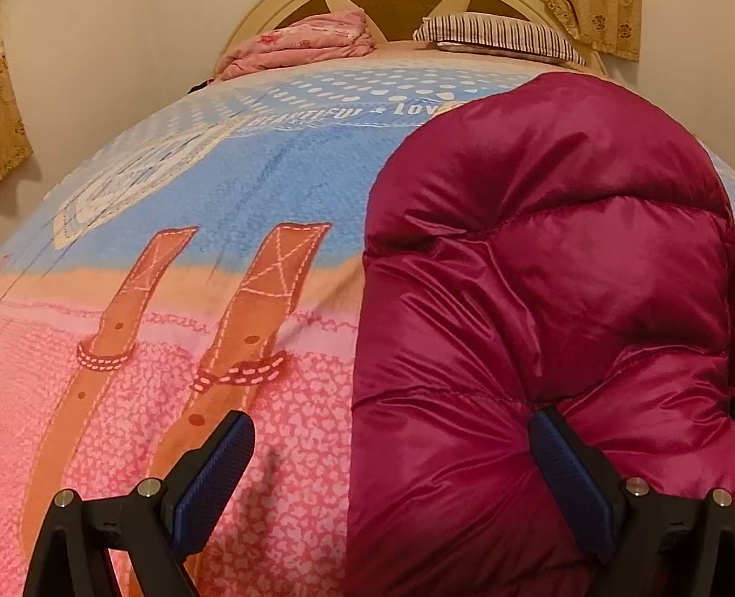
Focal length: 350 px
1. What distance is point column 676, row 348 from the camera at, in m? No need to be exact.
Approximately 0.09 meters.
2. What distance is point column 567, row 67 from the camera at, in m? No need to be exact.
Approximately 0.90 meters.
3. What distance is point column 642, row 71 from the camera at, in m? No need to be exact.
Approximately 1.02 meters.
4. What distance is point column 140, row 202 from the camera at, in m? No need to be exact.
Approximately 0.32 meters.
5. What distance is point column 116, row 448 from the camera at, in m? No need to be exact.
Approximately 0.13 meters.
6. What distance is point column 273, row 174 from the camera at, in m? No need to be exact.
Approximately 0.31 meters.
